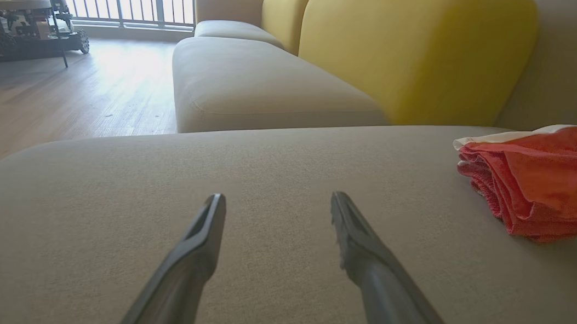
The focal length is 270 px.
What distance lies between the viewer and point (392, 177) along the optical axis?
34.3cm

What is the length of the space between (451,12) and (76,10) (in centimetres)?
413.4

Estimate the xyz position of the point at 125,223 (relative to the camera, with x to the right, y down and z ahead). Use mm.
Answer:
(-147, 55, 230)

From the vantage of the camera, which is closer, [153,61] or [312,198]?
[312,198]

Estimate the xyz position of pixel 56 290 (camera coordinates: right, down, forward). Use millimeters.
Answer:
(-165, 91, 172)

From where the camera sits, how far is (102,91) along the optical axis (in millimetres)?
1611

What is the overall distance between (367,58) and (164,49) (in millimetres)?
2683

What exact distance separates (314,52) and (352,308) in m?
1.406

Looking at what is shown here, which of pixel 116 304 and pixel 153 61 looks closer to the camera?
pixel 116 304

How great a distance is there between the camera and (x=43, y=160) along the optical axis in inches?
12.64

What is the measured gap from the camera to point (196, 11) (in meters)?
2.568

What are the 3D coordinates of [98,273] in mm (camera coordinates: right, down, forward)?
(-142, 84, 186)

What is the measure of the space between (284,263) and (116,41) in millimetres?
3737

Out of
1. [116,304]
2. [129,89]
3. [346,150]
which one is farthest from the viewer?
[129,89]

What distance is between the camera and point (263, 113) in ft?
2.140

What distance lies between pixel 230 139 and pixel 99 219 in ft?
0.702

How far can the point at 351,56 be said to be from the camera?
105.6 centimetres

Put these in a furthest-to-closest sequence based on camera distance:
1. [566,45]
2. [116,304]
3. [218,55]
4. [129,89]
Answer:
[129,89], [218,55], [566,45], [116,304]

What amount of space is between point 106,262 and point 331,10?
4.358ft

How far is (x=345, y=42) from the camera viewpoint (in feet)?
3.617

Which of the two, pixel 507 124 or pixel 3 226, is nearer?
pixel 3 226

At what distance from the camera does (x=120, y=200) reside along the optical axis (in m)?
0.257

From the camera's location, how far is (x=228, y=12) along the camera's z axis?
2.606m
